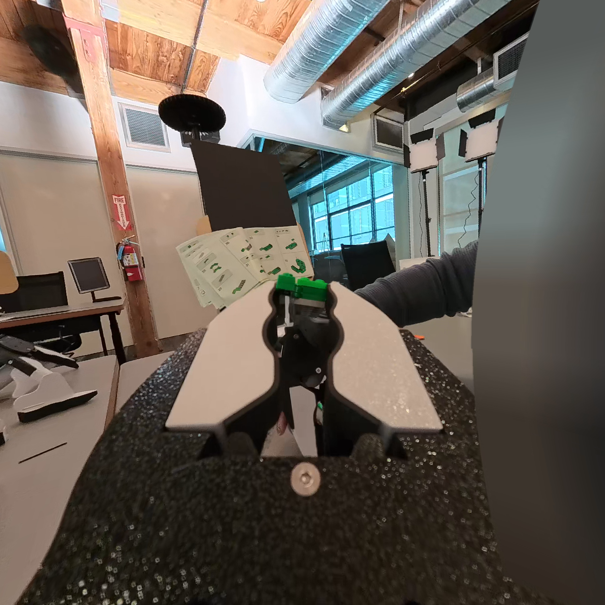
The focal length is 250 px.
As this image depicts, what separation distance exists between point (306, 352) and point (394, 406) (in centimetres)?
20.4

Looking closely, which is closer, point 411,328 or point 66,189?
point 411,328

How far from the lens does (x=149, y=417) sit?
64 millimetres

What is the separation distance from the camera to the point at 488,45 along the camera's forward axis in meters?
3.06

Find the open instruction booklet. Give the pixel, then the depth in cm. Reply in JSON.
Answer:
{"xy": [242, 258], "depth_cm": 66.6}

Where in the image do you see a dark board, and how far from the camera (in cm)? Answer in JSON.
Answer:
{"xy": [242, 186], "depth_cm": 76.6}

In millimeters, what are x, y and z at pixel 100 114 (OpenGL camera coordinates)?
(-1682, 1562, -2109)

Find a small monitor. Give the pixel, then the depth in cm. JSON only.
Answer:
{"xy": [88, 275], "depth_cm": 246.1}

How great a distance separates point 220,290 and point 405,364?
0.61 metres

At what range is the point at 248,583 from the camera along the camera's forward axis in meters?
0.04

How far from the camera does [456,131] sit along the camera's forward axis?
13.129ft

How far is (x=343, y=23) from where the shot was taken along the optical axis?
210.1 centimetres

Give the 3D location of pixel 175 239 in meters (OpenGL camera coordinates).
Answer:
(-1.846, 0.917, -3.686)

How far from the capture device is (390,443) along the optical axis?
63mm

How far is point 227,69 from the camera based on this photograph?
117.43 inches

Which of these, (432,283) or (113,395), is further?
(113,395)

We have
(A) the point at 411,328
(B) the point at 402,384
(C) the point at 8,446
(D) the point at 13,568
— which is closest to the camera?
(B) the point at 402,384

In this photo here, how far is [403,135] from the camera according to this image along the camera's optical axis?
4264 mm

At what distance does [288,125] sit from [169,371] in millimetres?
3699

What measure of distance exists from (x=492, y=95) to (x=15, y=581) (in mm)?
4642
